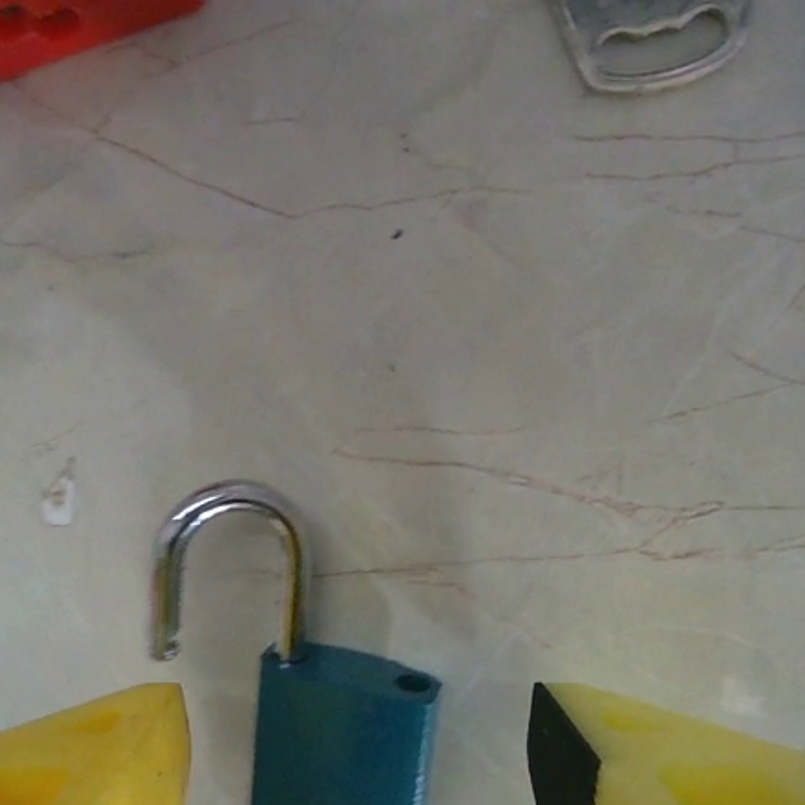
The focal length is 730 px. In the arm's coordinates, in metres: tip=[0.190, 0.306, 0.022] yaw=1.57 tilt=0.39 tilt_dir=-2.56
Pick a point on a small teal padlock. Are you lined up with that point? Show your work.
Small teal padlock: pixel (345, 715)
Going straight down, the gripper lands at: (361, 718)
Gap right in the image: about -0.002 m
Gap up in the image: about 0.000 m
Image right, in the arm's axes = (cos(yaw), sin(yaw)) = (cos(1.57), sin(1.57)) = (0.001, 1.000)
Image up, in the arm's axes = (-sin(yaw), cos(yaw)) = (-1.000, 0.001)
Move = gap right * image right + gap up * image up = -0.002 * (0.001, 1.000) + 0.000 * (-1.000, 0.001) = (0.000, -0.002) m
New position = tip + move = (0.190, 0.306) + (0.000, -0.002) = (0.190, 0.304) m
Length of the move = sqrt(0.000^2 + (-0.002)^2) = 0.002 m
Lined up (within 0.02 m)? 0.002 < 0.02, so yes
